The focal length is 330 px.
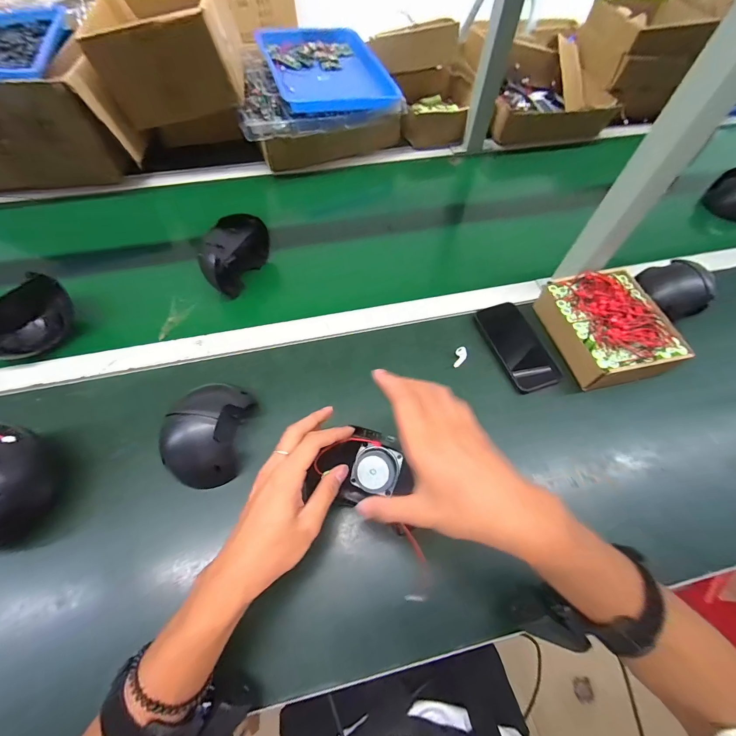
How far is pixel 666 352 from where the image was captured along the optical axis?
1.471 feet

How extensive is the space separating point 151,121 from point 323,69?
1.289 ft

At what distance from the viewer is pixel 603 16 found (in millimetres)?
799

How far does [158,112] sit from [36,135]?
208 millimetres

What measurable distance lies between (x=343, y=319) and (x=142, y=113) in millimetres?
584

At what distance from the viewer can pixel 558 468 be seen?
423 millimetres

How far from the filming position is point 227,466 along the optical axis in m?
0.41

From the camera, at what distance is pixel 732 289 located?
0.66 metres

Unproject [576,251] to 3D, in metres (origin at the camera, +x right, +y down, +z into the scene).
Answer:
(0.328, -0.182, 0.524)

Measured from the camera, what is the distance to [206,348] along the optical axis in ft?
1.62

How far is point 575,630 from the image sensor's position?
0.879ft

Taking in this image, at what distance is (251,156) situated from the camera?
833 millimetres

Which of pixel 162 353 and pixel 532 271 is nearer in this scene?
pixel 162 353

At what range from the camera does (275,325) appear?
52.5cm

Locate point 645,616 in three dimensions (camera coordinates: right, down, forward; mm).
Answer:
(198, 177, 238)

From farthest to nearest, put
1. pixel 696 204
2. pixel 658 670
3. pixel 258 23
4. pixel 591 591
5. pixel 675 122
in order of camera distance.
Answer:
pixel 258 23
pixel 696 204
pixel 675 122
pixel 658 670
pixel 591 591

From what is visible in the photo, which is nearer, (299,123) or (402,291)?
(299,123)

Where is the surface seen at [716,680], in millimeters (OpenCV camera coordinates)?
(268, 240, 256)

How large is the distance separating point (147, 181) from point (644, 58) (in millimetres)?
1212

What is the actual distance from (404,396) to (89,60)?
0.79 metres

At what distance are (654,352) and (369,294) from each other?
785mm

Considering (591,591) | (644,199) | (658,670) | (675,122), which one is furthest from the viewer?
(644,199)

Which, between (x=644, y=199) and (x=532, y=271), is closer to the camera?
(x=644, y=199)
